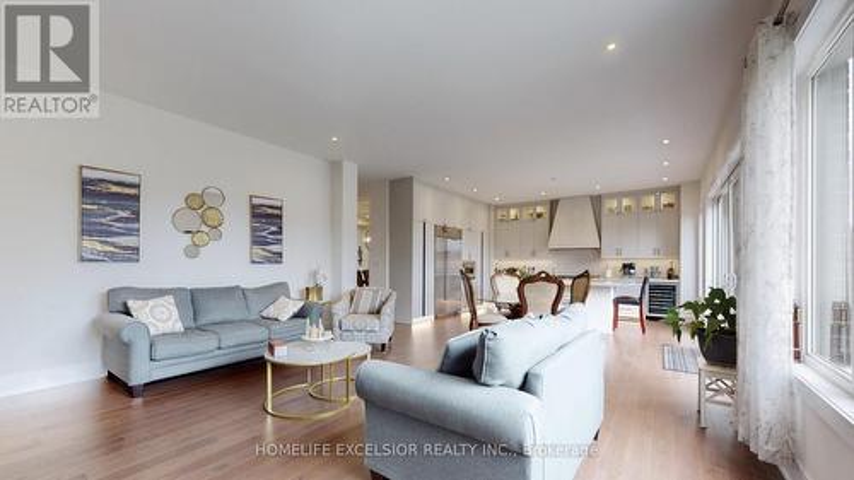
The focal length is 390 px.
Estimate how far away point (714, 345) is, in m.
2.768
